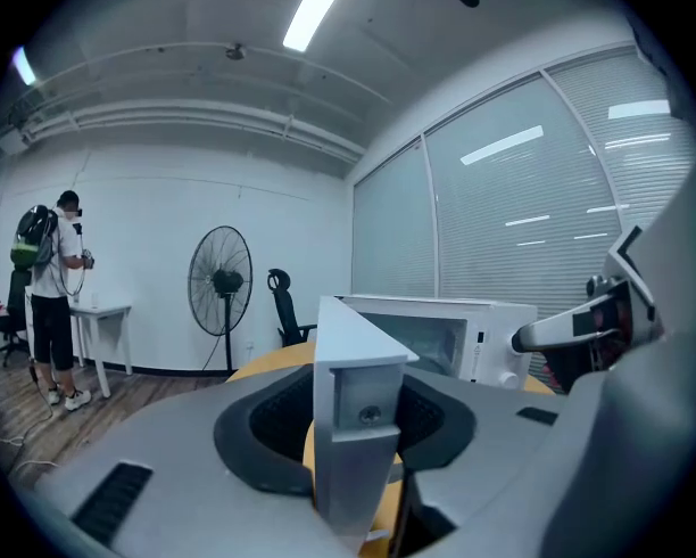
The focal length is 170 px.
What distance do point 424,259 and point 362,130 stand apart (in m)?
2.118

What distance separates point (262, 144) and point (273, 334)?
2.366 m

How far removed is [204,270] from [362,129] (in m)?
2.577

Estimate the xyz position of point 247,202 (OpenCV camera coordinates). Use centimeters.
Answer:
(-112.3, -86.5, 166.7)

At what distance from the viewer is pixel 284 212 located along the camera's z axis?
186.8 centimetres

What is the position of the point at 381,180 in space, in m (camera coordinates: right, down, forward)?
(0.356, -1.040, 1.658)

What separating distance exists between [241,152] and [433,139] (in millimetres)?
2117

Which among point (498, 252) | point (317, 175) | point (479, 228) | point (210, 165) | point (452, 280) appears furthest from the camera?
point (317, 175)

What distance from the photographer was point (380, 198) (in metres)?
1.658

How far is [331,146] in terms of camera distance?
181.5cm

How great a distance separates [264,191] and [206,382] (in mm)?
2153

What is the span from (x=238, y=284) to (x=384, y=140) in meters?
2.047

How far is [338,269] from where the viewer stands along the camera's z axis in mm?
2098

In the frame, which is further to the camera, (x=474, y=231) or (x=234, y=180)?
(x=234, y=180)

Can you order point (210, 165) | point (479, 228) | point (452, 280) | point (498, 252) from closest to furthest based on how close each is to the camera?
point (498, 252) < point (479, 228) < point (452, 280) < point (210, 165)

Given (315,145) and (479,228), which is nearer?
(479,228)

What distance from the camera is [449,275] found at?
3.411 feet

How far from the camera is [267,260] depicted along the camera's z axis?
1737 mm

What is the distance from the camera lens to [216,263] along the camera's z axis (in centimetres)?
103.6

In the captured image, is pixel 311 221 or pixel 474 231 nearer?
pixel 474 231

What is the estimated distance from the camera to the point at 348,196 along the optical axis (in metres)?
2.165

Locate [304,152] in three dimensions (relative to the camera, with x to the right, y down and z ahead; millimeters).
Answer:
(-601, -1769, 2036)

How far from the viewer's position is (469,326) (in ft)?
0.979
